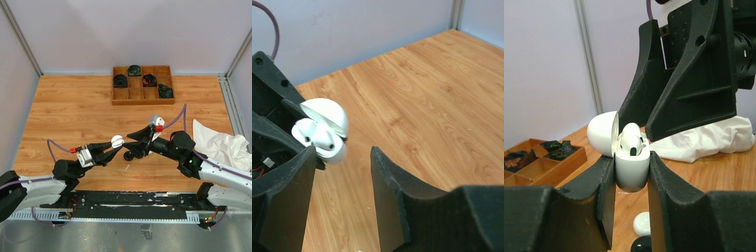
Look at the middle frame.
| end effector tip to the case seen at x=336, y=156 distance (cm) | 0.6 |
